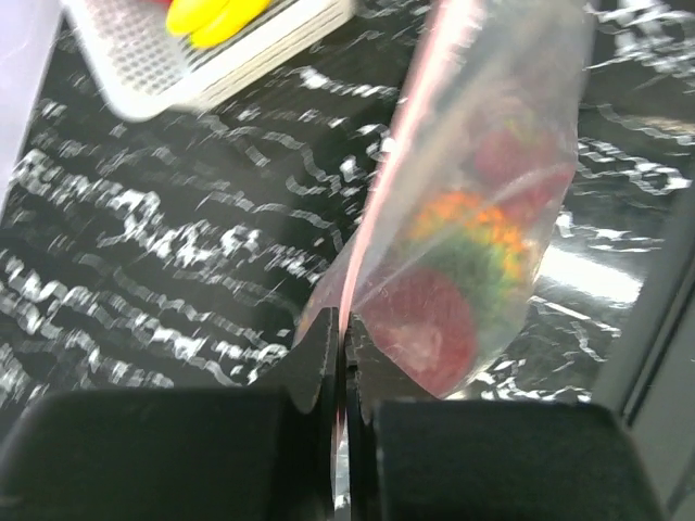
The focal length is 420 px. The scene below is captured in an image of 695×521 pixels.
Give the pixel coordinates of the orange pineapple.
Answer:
(472,232)

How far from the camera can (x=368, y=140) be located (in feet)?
1.391

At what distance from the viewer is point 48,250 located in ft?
1.701

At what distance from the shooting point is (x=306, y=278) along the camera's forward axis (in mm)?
440

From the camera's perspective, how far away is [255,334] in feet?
1.487

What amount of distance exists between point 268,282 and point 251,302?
2.9cm

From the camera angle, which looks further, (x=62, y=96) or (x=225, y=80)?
(x=62, y=96)

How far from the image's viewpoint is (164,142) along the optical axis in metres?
0.479

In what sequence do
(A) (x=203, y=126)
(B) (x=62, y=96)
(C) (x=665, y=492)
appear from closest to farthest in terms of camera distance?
1. (C) (x=665, y=492)
2. (A) (x=203, y=126)
3. (B) (x=62, y=96)

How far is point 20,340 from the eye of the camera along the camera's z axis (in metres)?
0.529

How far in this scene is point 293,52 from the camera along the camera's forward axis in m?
0.429

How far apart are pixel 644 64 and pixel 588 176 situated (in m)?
0.106

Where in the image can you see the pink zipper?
[380, 195]

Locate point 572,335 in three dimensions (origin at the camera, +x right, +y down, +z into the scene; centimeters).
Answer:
(20.3, 6.5, 38.1)

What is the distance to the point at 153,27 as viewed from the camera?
1.468 feet

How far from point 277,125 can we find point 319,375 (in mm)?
403

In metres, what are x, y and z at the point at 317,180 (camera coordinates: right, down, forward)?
(-0.032, -0.086, 0.436)

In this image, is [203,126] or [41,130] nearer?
[203,126]

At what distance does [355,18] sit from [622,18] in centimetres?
24.4
